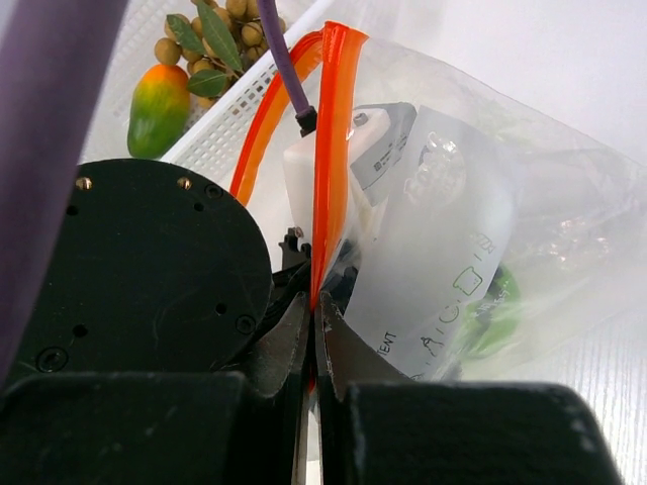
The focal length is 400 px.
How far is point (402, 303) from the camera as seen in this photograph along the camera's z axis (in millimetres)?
163

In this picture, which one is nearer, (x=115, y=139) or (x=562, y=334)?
(x=562, y=334)

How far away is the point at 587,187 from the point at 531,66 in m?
0.128

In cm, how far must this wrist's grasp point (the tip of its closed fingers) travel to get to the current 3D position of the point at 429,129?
8.8

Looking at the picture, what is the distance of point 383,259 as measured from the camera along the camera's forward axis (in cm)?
16.1

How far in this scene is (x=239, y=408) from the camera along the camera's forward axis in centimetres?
3.2

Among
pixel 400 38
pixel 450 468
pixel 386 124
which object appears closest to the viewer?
pixel 450 468

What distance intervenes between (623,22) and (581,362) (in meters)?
0.292

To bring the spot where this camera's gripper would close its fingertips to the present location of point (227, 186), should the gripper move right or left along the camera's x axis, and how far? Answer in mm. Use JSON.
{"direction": "left", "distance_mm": 100}

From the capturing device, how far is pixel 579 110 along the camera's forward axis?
33.2 centimetres

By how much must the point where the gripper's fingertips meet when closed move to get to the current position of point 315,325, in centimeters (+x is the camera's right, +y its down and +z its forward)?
(0.2, 0.2, -4.1)

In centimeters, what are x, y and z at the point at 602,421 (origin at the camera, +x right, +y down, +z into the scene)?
(19.1, 12.1, 26.9)

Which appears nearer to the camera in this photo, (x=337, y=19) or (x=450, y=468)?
(x=450, y=468)

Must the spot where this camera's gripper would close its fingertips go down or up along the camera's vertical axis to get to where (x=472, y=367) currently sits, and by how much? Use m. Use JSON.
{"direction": "down", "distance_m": 0.075}

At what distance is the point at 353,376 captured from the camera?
2.99 inches

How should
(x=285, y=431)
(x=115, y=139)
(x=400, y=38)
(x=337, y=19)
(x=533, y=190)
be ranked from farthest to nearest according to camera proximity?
(x=115, y=139)
(x=400, y=38)
(x=337, y=19)
(x=533, y=190)
(x=285, y=431)

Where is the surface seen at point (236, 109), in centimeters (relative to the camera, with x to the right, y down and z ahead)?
(-7.8, -12.1, 35.1)

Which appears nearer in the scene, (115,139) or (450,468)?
(450,468)

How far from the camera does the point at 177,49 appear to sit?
0.431m

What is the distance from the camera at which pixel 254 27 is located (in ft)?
1.404

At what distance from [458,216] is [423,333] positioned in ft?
0.170

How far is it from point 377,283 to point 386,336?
0.022m

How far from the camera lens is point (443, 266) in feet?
0.543

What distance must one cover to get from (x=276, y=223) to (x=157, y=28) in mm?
305

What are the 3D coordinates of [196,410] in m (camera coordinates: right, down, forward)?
(-0.010, 0.013, 0.032)

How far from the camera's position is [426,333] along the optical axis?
0.166m

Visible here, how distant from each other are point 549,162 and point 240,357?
33.2 centimetres
